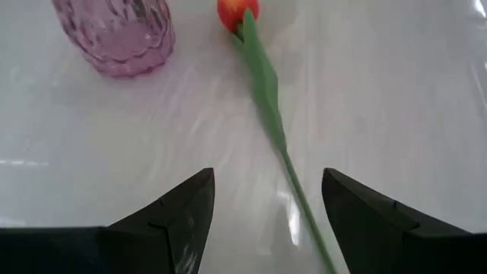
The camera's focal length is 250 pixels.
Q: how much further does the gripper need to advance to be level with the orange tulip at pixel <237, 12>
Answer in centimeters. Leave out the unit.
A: 10.8
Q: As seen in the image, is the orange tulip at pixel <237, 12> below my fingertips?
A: no
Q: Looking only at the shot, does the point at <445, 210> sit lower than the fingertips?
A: yes
